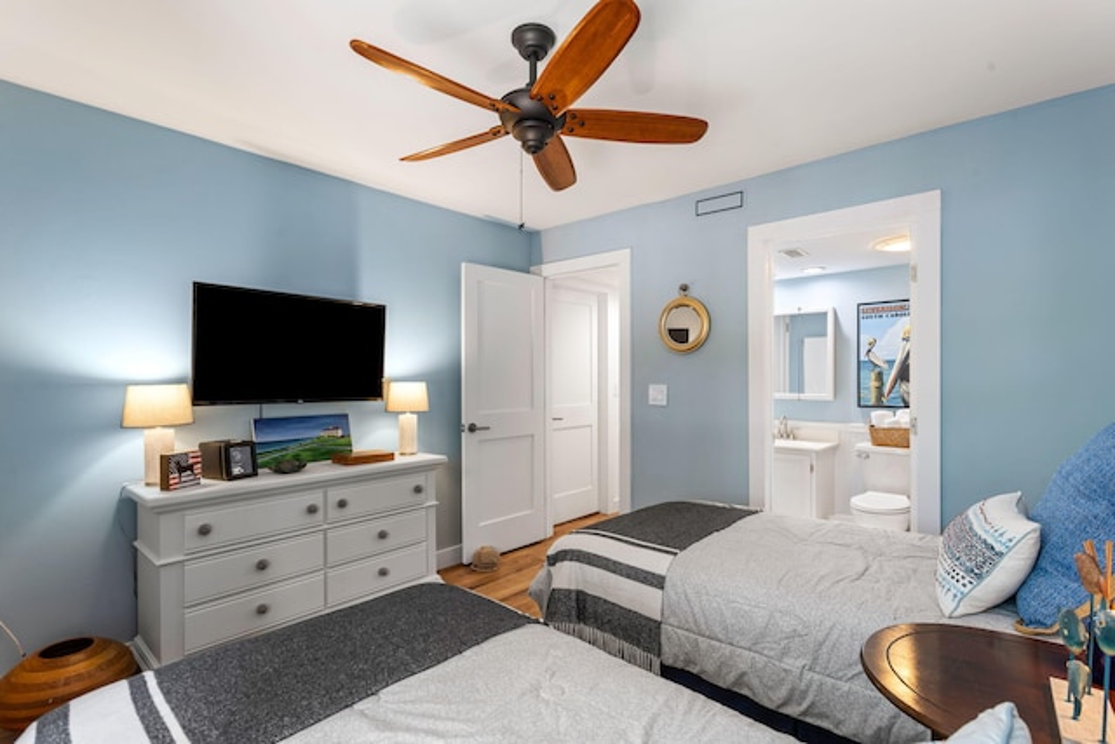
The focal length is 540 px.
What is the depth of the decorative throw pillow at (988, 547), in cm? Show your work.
Endpoints: (987, 498), (987, 610)
Real span ≈ 31.0 cm
Apparent span = 610 - 498 = 112 px
Depth = focal length * real span / apparent span = 540 * 31.0 / 112 = 149.5 cm
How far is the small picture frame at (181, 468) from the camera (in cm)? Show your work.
Endpoints: (159, 470), (202, 470)
Real span ≈ 18.1 cm
Apparent span = 202 - 159 = 43 px
Depth = focal length * real span / apparent span = 540 * 18.1 / 43 = 227.3 cm
